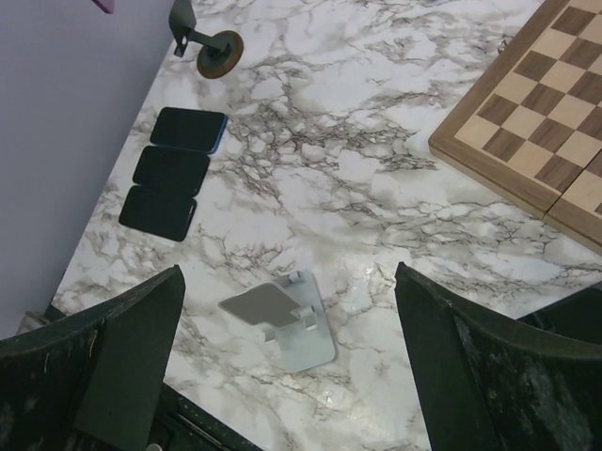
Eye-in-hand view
<question>Taking the point at (574, 242) as the reference, how far behind it is the point at (18, 283) in depth (centimeters)? Reply in plain English.</question>
<answer>From the viewpoint, the point at (18, 283) is farther than the point at (574, 242) by approximately 27 centimeters.</answer>
<question>Taking the point at (368, 162) as the reference, how far behind it is the point at (187, 200) in depth (centimeters)? Reply in plain English.</question>
<answer>From the viewpoint, the point at (187, 200) is farther than the point at (368, 162) by approximately 10 centimeters.</answer>
<question>what is distance of the point at (186, 89) to the camera
Report lengths in centimeters. Reply in plain English.</question>
<answer>The photo places the point at (186, 89) at a depth of 65 centimeters.</answer>
